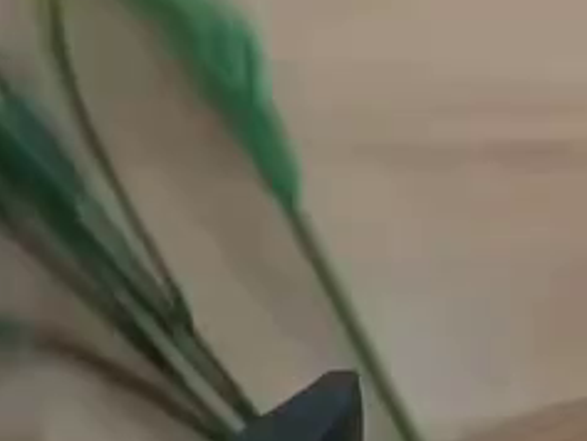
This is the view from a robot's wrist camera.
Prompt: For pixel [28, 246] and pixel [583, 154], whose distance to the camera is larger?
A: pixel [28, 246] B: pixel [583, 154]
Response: B

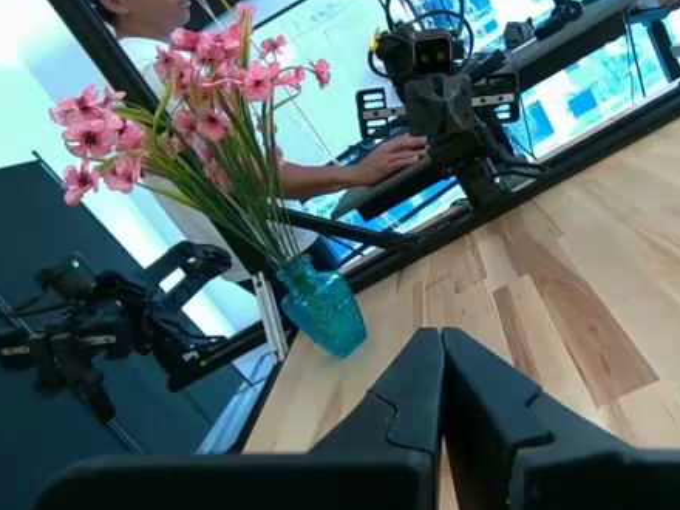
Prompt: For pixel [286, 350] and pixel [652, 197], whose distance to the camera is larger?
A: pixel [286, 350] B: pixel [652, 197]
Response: A

